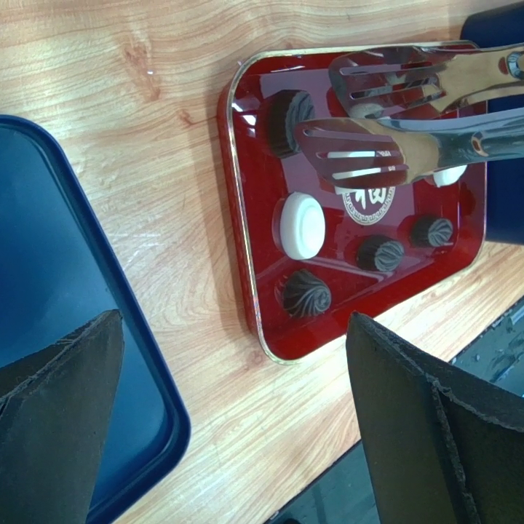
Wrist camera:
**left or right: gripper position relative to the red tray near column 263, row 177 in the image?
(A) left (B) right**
(A) left

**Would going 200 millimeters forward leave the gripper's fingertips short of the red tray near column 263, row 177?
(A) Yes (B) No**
(B) No

